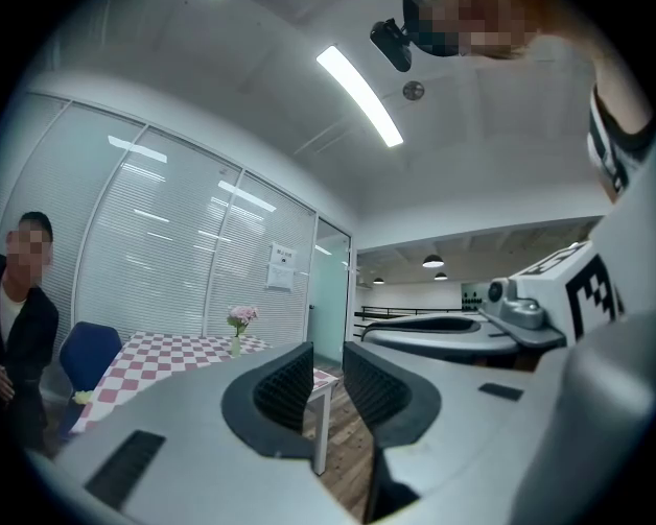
dist the point at (242, 163) to the point at (282, 360) (feet): 6
the point at (342, 236) distance from the point at (395, 198) (feet): 4
camera depth of the point at (242, 163) (feet): 5
depth at the point at (342, 236) (feet): 9
depth separation the point at (276, 246) to the point at (324, 339) (feet): 2
the point at (395, 198) z distance from camera (feet): 8
the point at (421, 163) observed depth (feet): 8
3D distance between the point at (324, 339) and the point at (276, 246) (feet): 5
